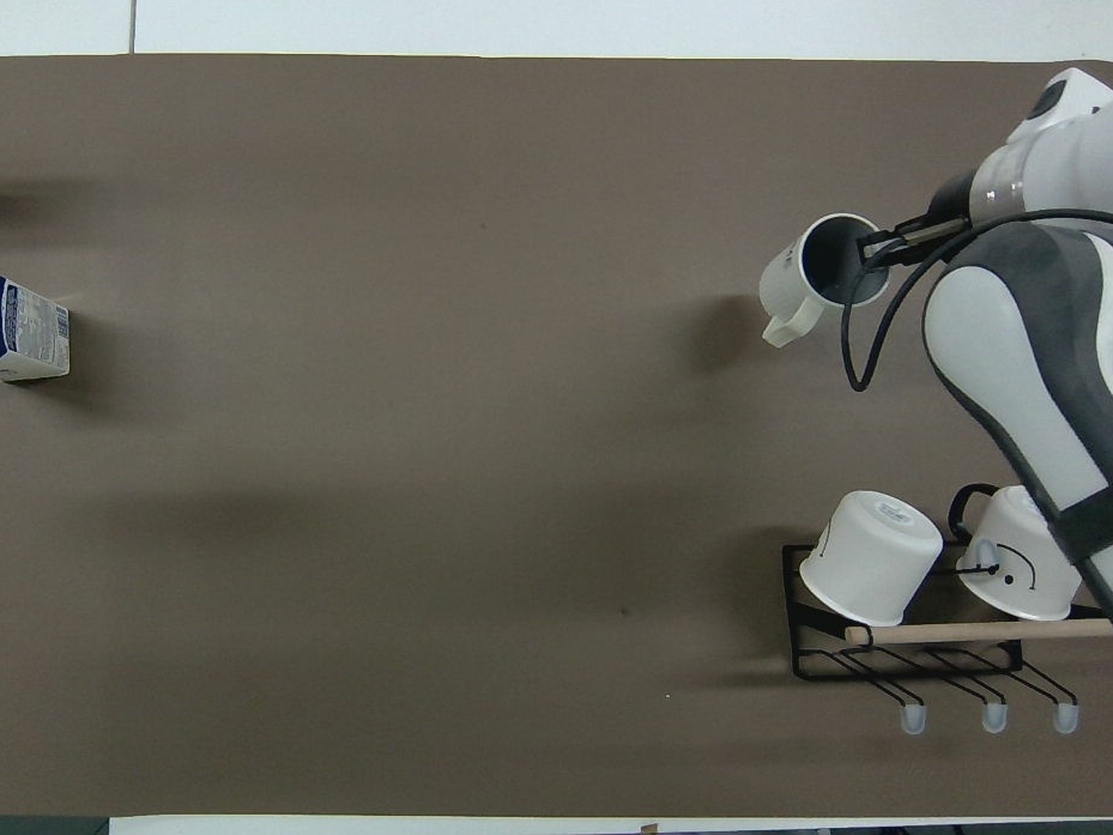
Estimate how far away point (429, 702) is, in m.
0.821
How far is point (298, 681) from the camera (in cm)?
82.6
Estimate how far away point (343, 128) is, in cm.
88.8
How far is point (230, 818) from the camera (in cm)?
81.3
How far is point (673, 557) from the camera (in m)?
0.841
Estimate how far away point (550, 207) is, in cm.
87.9
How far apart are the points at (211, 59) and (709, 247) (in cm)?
57.8
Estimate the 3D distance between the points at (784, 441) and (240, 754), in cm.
63.6
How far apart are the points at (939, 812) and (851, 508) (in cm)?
35.6
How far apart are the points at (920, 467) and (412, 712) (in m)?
0.576
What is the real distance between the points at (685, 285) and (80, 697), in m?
0.746
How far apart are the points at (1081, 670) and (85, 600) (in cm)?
100.4
